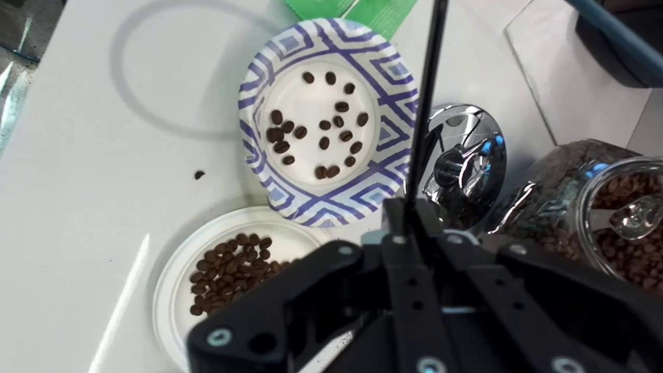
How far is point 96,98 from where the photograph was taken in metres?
0.239

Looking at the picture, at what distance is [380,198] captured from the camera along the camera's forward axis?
30.3 centimetres

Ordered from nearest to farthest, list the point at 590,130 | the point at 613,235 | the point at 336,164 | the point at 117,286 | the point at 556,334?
the point at 556,334 → the point at 117,286 → the point at 336,164 → the point at 613,235 → the point at 590,130

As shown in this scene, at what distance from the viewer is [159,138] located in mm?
258

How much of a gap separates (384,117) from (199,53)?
0.149 m

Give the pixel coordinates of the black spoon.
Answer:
(425, 104)

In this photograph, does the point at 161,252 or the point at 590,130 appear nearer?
the point at 161,252

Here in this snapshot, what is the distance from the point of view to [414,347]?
2.86 inches

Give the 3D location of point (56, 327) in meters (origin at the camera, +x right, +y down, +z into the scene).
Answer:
(-0.187, 0.093, 0.255)

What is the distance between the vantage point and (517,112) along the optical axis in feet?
1.315

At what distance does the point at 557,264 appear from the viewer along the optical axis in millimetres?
112

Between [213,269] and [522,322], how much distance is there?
0.249 m

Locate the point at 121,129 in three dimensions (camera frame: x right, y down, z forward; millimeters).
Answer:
(-138, -38, 248)

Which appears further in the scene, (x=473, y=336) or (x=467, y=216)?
(x=467, y=216)

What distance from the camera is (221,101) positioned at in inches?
10.65

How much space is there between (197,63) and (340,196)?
14.3 centimetres

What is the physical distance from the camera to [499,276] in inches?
3.93

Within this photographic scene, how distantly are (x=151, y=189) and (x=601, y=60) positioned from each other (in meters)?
0.485
